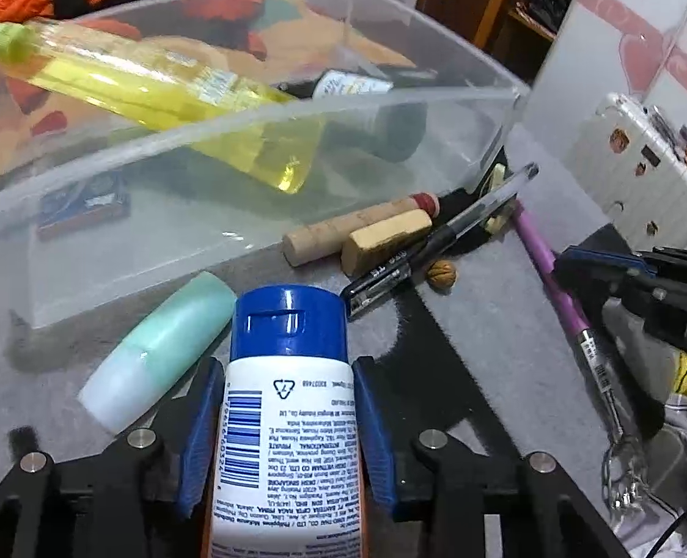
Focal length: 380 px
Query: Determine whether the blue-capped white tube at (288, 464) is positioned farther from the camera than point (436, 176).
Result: No.
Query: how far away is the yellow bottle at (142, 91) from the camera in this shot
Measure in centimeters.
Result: Roughly 13.1 centimeters.
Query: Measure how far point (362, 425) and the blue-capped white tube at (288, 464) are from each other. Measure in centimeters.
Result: Roughly 2.3 centimeters.
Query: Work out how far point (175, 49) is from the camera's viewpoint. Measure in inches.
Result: Roughly 7.3 inches.
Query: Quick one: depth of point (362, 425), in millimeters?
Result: Roughly 95 millimeters.
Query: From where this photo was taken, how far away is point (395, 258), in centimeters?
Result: Roughly 16.0 centimeters.
